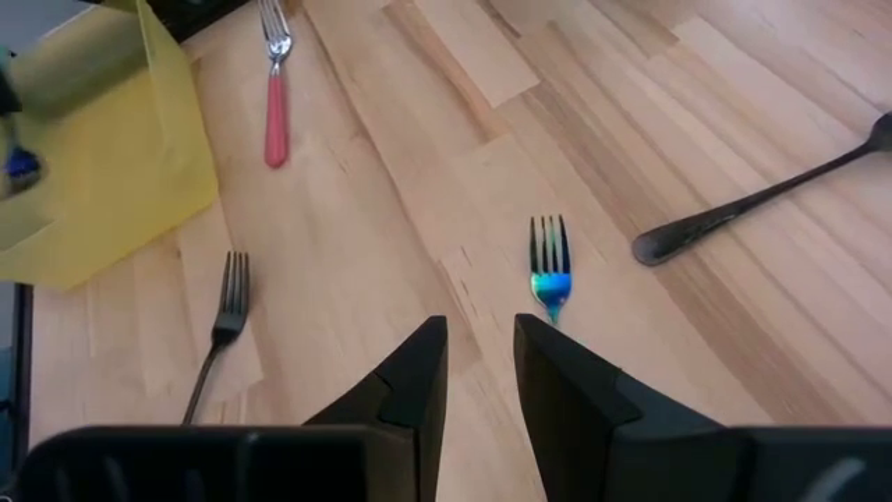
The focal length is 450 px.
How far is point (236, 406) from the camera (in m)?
0.30
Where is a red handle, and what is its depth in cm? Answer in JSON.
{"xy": [276, 106], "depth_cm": 40.3}
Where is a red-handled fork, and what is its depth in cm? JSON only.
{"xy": [276, 34], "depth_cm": 44.8}
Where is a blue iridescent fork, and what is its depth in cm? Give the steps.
Location: (549, 251)
Edges: (531, 271), (570, 271)
Span in pixels = 570 − 531 = 39 px
Actual span ≈ 2.3 cm
Distance from the camera = focal length × actual span ÷ span in pixels = 450 × 2.3 ÷ 39 = 26.5 cm
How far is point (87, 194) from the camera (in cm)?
43.7
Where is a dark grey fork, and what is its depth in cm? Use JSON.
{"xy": [230, 320], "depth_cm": 32.6}
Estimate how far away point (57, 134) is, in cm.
48.9
